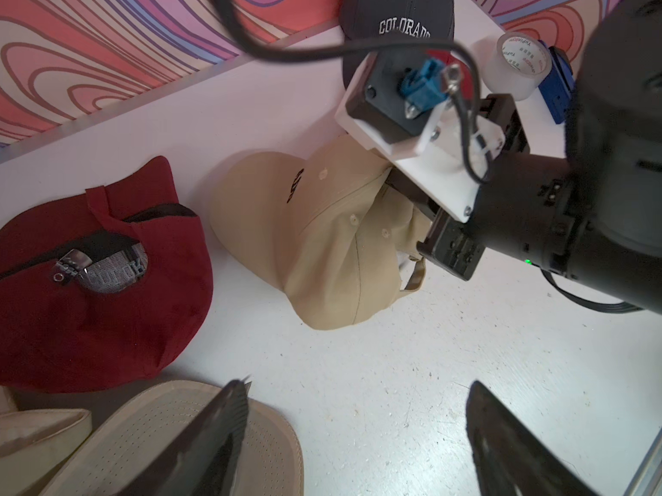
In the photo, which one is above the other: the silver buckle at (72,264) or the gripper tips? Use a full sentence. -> In the photo, the silver buckle at (72,264) is above the gripper tips.
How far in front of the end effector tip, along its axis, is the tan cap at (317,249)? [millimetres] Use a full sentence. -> Only counting the approach direction, the tan cap at (317,249) is forward of the fingertip plane by 137 millimetres.
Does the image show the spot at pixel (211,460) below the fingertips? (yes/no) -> Yes.
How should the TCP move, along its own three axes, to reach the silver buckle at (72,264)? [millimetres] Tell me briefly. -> It's 264 millimetres left, 58 millimetres down and 168 millimetres forward.
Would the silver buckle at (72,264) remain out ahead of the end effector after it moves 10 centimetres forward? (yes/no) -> Yes
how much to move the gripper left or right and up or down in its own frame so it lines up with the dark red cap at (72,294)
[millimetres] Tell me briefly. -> You'd move 255 millimetres left and 75 millimetres down.
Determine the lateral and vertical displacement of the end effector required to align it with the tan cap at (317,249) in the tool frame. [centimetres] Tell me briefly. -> You'd move 2.8 centimetres left and 2.5 centimetres down.
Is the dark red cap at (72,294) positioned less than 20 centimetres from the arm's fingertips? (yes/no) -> No
